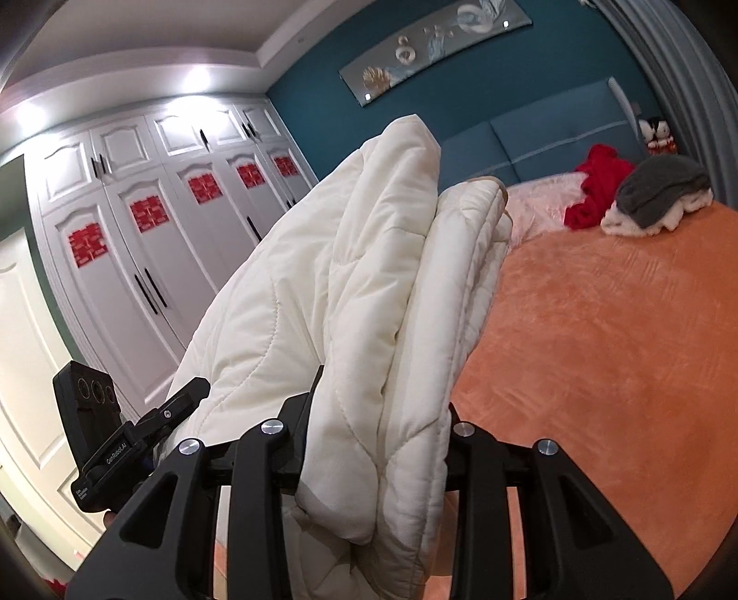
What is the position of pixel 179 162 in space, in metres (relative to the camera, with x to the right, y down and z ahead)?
(-1.121, -0.816, 1.247)

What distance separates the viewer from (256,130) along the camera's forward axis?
1.79 m

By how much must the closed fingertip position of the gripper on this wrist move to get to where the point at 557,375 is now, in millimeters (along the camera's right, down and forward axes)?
(363, 107, 320)

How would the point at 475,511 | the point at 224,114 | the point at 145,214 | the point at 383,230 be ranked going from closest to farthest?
the point at 475,511
the point at 383,230
the point at 145,214
the point at 224,114

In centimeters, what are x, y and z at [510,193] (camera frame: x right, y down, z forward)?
(69.7, -53.3, 121.0)

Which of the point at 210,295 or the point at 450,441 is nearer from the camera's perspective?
the point at 450,441

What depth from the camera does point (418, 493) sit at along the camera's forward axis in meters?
0.06

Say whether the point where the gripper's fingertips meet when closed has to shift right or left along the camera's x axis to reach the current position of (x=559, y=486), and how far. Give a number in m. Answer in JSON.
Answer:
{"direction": "right", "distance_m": 0.046}

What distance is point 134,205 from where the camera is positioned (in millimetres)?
1010

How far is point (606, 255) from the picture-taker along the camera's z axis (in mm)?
651

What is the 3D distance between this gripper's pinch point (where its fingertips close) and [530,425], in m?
0.42

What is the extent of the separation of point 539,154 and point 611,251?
879 mm

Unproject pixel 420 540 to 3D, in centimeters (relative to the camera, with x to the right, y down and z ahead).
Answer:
(1.5, 7.0, 6.0)

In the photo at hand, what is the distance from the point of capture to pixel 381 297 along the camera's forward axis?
0.09 meters

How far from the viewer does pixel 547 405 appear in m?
0.41

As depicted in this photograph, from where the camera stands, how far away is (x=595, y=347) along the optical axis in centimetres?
43.6

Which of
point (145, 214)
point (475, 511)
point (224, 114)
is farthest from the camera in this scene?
point (224, 114)

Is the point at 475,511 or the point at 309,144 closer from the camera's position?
the point at 475,511

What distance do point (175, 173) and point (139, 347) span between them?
983mm

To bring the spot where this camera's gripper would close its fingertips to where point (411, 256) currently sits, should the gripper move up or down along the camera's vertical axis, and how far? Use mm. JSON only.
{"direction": "up", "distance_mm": 53}

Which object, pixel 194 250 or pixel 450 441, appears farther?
pixel 194 250

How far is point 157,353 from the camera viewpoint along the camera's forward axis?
1010 mm

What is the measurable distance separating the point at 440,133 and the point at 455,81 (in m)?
0.39

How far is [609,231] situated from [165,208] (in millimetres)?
1999

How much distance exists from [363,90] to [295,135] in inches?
28.92

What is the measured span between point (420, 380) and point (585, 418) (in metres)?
0.45

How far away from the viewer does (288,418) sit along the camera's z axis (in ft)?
0.27
